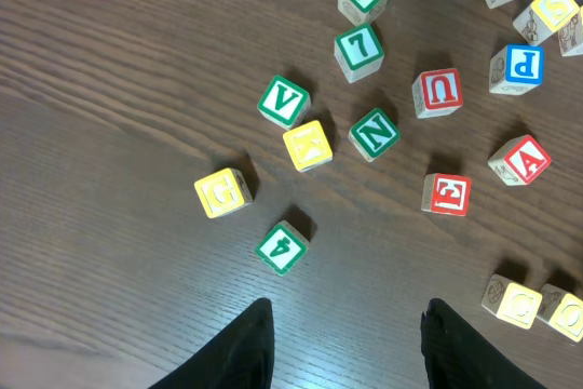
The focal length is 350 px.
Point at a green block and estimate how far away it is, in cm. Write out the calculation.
Pixel: (282, 249)
Opposite edges: (267, 264), (297, 231)
Size in the image = sqrt((297 - 267)**2 + (264 - 231)**2) = 45 px
Physical size ~ 3.3 cm
Depth = focal length * physical size / size in the image = 350 * 3.3 / 45 = 25.7 cm
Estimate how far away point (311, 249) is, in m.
0.297
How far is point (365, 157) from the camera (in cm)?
29.7
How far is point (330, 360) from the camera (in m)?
0.298
